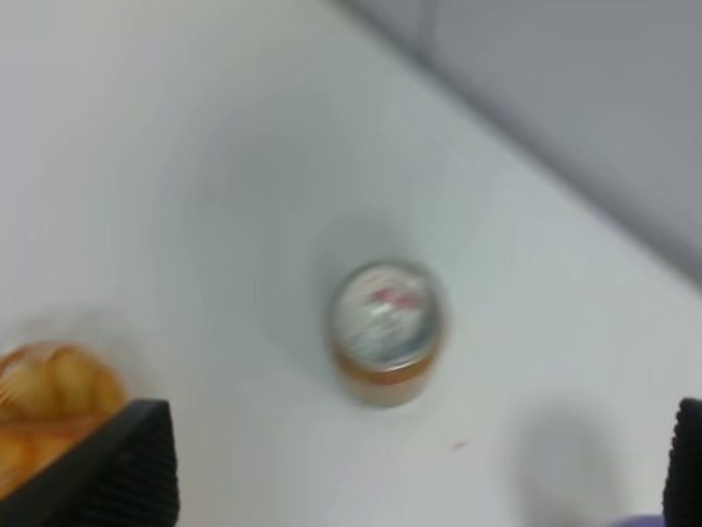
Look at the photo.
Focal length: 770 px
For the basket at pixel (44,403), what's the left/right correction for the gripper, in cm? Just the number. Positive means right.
-20.0
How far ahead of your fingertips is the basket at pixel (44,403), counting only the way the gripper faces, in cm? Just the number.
28.4
